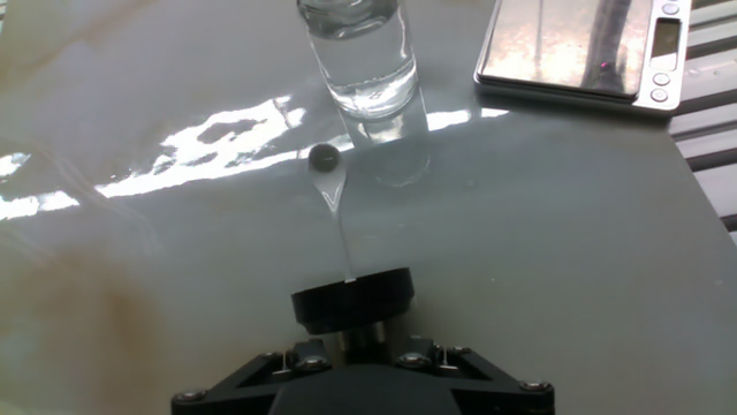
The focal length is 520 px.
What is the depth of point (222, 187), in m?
0.371
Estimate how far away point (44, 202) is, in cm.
39.8
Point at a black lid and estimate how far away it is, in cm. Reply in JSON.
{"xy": [341, 306], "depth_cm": 25.6}
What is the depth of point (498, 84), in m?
0.349
